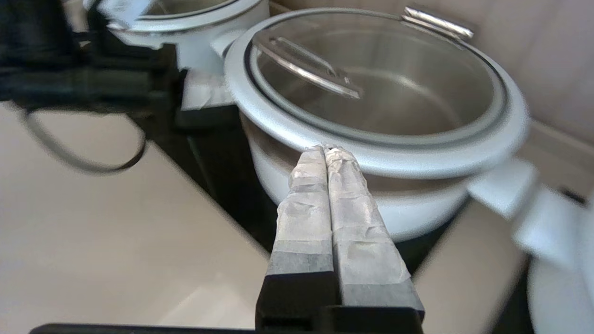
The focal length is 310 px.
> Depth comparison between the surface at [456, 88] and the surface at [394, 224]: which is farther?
surface at [456, 88]
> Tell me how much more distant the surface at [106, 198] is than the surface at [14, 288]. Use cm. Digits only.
7.3
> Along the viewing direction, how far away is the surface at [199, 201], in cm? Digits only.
41.6
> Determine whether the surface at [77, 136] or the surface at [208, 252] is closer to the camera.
surface at [208, 252]
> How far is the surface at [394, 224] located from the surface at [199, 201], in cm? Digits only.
25.8
